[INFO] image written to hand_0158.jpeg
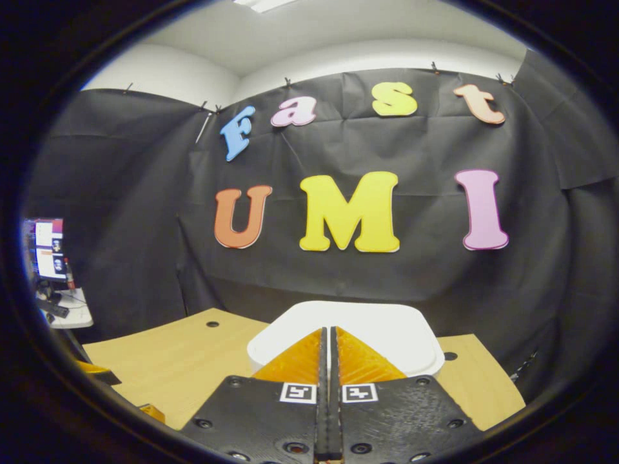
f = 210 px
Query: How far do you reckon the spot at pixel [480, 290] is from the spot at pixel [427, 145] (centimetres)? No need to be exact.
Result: about 61cm
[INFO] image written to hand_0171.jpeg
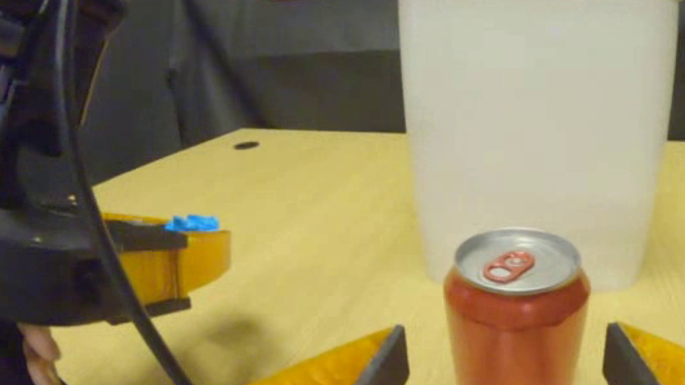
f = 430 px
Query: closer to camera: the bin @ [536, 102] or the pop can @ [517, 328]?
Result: the pop can
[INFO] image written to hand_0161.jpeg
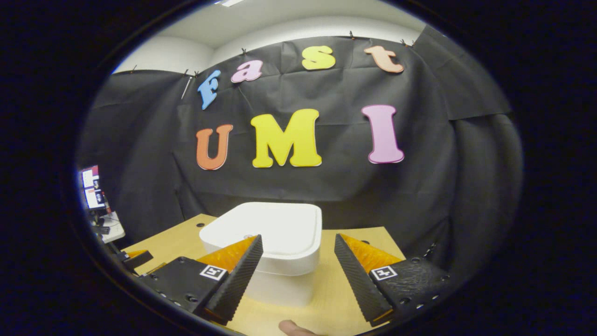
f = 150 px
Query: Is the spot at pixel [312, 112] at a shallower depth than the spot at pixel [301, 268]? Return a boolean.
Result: false
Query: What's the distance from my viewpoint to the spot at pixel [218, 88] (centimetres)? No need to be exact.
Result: about 76cm
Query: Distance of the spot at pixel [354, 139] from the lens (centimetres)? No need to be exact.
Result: about 61cm
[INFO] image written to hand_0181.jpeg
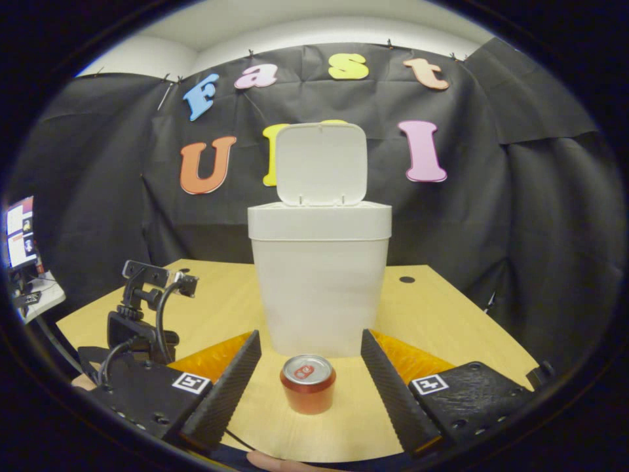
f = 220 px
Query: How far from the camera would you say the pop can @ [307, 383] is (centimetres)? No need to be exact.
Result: about 17cm
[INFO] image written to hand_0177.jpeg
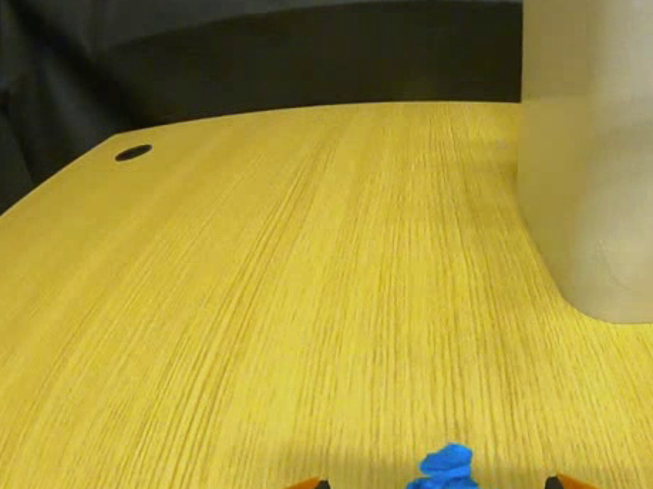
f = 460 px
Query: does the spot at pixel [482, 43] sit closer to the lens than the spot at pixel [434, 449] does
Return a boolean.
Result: false
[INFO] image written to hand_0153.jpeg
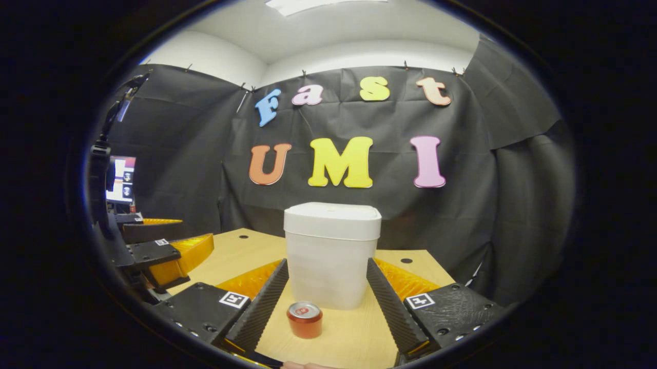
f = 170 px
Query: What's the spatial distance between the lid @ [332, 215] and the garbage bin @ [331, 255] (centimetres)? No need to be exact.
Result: about 9cm
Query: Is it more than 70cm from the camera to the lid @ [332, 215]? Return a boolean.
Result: false
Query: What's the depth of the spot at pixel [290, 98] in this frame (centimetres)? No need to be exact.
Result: about 102cm
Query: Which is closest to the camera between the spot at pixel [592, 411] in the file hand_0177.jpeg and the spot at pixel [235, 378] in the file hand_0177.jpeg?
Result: the spot at pixel [592, 411] in the file hand_0177.jpeg
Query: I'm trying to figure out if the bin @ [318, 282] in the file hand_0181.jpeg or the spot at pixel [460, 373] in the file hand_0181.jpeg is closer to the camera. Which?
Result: the spot at pixel [460, 373] in the file hand_0181.jpeg
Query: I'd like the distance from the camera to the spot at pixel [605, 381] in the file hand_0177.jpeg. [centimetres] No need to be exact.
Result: about 18cm
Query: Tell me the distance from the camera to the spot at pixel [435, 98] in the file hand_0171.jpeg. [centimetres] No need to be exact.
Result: about 26cm
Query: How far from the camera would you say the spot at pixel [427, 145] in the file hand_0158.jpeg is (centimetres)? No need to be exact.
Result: about 59cm
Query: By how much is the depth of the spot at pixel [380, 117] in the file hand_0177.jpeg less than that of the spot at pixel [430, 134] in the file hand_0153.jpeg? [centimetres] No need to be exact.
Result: 13cm
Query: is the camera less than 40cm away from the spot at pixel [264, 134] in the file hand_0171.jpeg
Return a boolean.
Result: false
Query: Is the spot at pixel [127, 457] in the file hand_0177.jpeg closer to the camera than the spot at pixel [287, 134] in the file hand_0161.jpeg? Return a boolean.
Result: true
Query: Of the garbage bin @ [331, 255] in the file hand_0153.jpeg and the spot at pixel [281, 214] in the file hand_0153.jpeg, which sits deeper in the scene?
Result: the spot at pixel [281, 214] in the file hand_0153.jpeg
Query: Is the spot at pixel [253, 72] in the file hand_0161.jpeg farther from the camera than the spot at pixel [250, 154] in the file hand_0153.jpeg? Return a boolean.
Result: false
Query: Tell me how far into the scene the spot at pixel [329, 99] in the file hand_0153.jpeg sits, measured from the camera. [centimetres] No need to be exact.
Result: about 93cm
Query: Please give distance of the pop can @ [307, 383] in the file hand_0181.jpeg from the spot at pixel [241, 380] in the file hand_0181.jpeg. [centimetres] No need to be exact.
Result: about 12cm
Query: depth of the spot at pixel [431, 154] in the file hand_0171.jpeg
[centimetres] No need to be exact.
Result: about 28cm
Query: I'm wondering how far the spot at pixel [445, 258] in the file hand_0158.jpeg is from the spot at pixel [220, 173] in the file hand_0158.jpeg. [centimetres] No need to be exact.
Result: about 107cm
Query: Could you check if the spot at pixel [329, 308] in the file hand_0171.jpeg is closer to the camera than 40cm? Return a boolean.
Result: true
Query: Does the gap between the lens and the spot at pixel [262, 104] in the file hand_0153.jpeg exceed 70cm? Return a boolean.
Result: true
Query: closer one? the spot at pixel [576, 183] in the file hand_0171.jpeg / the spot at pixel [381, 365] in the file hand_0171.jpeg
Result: the spot at pixel [381, 365] in the file hand_0171.jpeg
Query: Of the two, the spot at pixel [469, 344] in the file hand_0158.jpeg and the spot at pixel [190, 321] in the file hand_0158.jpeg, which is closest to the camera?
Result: the spot at pixel [469, 344] in the file hand_0158.jpeg
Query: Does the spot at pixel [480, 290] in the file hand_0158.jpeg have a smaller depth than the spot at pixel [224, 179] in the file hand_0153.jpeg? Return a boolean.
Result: true
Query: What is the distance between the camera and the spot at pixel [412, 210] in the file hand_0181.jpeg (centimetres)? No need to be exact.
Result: about 73cm
